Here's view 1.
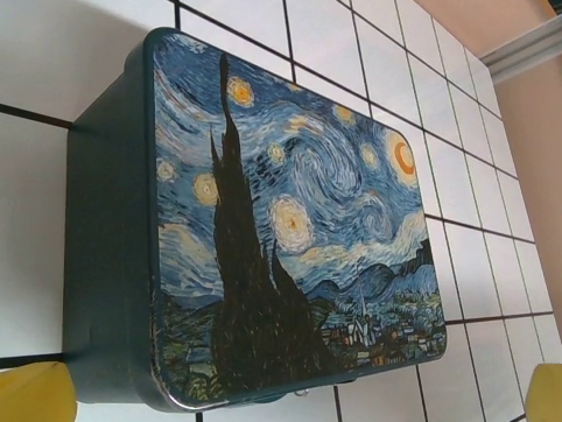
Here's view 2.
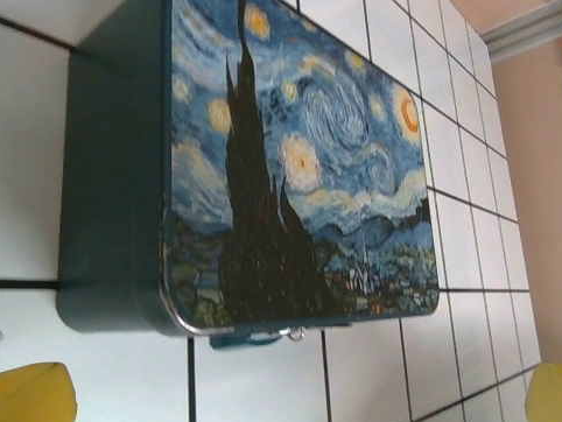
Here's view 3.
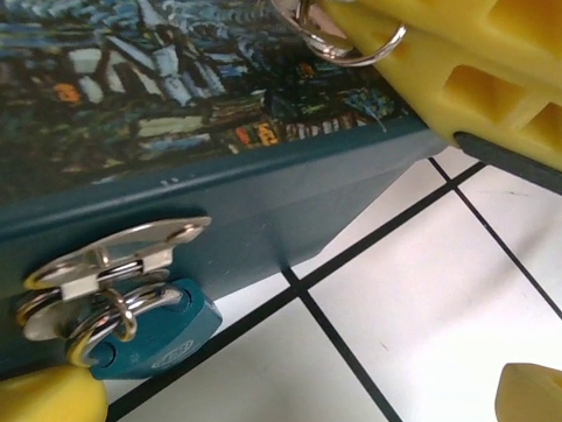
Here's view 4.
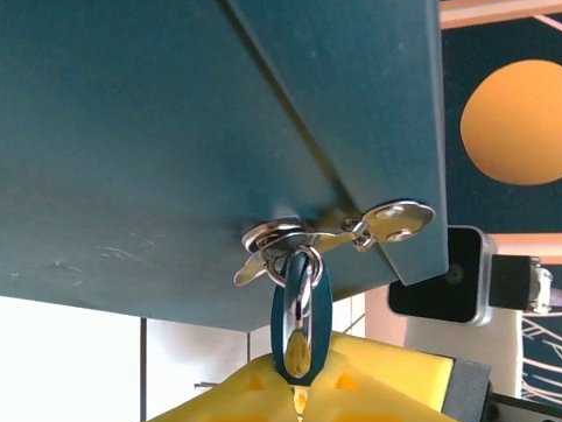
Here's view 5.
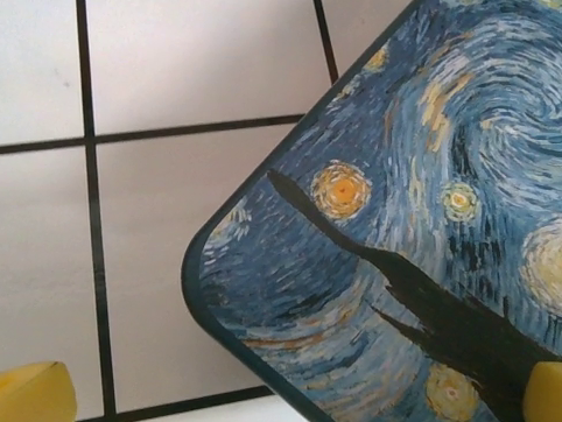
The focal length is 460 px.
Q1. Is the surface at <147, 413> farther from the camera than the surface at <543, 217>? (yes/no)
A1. yes

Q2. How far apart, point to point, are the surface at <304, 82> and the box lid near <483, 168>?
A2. 10.1 centimeters

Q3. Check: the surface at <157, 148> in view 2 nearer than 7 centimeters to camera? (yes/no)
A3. no

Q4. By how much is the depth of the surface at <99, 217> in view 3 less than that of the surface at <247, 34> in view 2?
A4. 12.0 centimeters

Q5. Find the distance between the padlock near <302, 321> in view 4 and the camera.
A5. 8.8 centimeters

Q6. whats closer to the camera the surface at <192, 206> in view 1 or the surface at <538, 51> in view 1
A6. the surface at <192, 206> in view 1

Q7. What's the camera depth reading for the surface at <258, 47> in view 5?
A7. 19.5 centimeters

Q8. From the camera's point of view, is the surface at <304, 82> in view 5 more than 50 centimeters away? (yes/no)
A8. no

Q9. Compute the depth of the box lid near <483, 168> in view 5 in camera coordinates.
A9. 10.9 centimeters

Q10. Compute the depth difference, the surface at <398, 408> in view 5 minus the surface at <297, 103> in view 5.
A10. -10.0 centimeters

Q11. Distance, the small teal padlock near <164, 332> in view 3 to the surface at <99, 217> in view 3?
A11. 4.8 centimeters

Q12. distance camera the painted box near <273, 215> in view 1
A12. 17.4 centimeters

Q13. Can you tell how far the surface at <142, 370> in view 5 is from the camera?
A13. 15.6 centimeters

